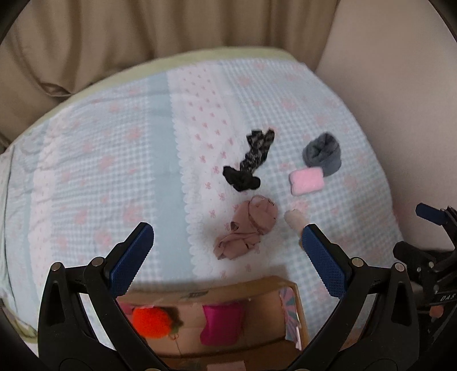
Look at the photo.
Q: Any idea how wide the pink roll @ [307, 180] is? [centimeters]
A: 5.0 centimeters
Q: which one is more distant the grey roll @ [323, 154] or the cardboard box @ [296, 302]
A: the grey roll
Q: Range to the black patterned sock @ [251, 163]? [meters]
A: 0.345 meters
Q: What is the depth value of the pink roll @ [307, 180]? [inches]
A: 12.6 inches
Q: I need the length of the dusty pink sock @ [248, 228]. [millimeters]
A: 134 millimeters
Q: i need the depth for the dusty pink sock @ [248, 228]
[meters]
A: 0.301 meters
